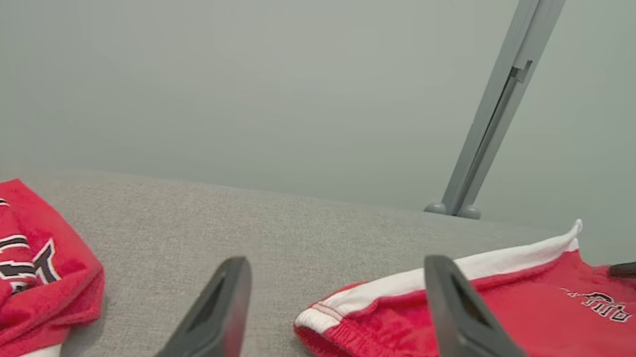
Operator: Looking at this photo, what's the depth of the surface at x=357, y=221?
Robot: Approx. 41.6 cm
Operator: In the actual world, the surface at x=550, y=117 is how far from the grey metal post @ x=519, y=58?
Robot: Approx. 12.3 cm
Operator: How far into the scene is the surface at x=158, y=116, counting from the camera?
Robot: Approx. 66.8 cm
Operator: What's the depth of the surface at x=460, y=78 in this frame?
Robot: Approx. 67.1 cm
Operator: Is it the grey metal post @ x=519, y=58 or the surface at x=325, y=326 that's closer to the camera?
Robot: The surface at x=325, y=326
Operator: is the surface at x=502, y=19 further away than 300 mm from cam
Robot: Yes
